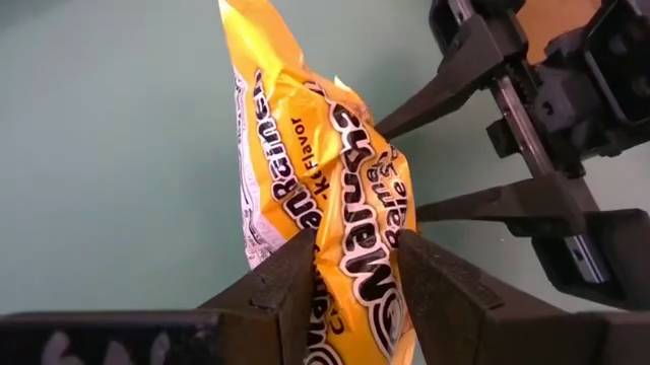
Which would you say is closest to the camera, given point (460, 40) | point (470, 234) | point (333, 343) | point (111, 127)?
point (333, 343)

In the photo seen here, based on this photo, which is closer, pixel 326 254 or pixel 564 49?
pixel 326 254

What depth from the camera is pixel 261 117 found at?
10.6 centimetres

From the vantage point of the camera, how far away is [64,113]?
120 mm

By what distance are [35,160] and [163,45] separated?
68mm

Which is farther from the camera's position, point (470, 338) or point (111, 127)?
point (111, 127)

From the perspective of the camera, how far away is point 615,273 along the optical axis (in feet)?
0.46

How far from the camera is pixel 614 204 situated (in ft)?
0.92

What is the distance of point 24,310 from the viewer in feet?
0.33

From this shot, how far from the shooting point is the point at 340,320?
0.306 feet

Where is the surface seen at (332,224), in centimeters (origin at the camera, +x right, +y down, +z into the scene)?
(0.1, 1.1, 9.8)

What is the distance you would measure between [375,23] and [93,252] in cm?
19.6

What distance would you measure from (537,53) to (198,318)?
0.30 meters

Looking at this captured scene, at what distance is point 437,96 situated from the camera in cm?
16.0

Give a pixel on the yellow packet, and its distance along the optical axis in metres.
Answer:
(325, 193), 0.105 metres

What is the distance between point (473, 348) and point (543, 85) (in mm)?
138

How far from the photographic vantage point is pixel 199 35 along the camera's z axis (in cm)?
15.3

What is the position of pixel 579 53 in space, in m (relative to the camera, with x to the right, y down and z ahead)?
(0.111, -0.058, 0.143)
